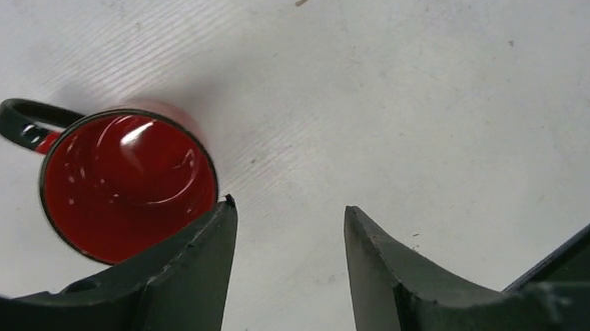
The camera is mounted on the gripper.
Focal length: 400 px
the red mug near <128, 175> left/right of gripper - left
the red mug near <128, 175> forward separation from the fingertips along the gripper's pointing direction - 9.0 centimeters
